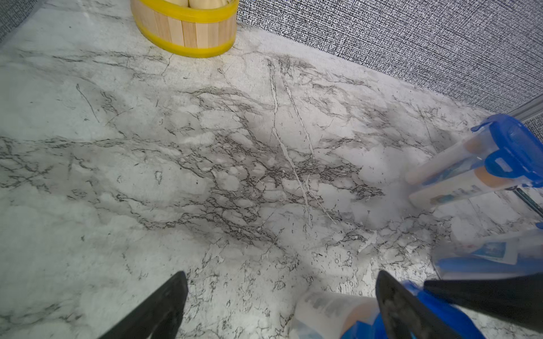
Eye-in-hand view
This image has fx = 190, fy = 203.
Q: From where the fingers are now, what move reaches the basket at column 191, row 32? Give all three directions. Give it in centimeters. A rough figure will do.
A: 12 to the left, then 13 up, then 27 forward
